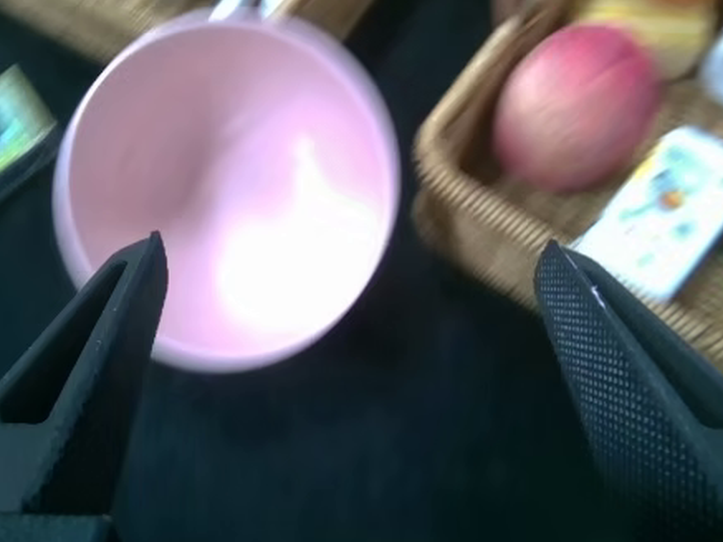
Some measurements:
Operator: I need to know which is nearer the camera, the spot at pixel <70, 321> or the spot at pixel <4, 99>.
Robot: spot at pixel <70, 321>
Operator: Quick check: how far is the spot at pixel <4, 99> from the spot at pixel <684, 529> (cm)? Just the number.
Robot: 39.2
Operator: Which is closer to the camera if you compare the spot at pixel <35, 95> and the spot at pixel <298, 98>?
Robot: spot at pixel <298, 98>
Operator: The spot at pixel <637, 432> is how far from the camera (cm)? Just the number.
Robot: 9.2
